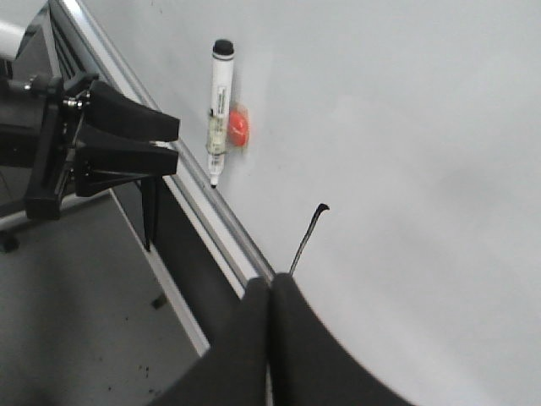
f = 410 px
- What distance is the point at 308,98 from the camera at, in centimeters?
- ~26.0 cm
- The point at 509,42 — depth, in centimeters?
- ~16.2 cm
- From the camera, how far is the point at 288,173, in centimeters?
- ~30.6 cm
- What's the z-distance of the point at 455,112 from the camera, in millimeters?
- ~187 mm
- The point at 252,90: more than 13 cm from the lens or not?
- yes
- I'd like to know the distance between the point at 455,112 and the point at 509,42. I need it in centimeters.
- ~3.5 cm
